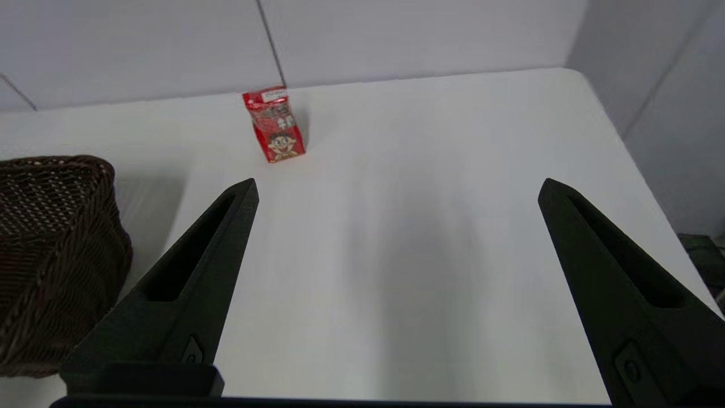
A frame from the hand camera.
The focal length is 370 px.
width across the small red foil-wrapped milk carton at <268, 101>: 0.045 m.
